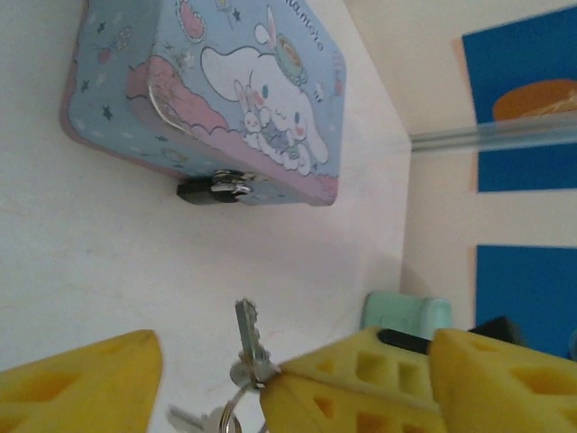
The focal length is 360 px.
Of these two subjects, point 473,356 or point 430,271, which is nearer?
point 473,356

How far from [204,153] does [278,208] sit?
170 mm

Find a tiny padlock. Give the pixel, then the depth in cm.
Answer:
[214, 189], 22.4 cm

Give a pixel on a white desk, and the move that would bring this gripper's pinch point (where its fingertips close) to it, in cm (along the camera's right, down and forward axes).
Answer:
[109, 262], offset (-10.2, -0.9, 10.5)

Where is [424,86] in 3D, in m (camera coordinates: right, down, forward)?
(0.252, -0.242, 0.657)

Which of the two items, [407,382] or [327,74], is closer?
[407,382]

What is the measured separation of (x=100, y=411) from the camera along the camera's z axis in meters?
0.068

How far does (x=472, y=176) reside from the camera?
29.39 inches

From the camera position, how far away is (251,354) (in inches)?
4.16

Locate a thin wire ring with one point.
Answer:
(230, 410)

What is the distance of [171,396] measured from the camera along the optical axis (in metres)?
0.232

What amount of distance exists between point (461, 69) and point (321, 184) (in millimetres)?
497

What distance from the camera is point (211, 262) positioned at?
0.265 m

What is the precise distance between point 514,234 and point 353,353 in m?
0.695

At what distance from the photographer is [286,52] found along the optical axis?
21.8cm

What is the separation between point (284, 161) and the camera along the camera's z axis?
21.5cm

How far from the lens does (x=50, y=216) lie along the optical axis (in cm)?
17.3

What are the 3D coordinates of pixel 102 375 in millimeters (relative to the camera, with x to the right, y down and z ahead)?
(-37, 31, 69)

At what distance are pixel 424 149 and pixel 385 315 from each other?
0.452m

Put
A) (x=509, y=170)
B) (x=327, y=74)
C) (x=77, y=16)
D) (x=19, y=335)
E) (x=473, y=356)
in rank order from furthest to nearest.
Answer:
(x=509, y=170) → (x=327, y=74) → (x=77, y=16) → (x=19, y=335) → (x=473, y=356)
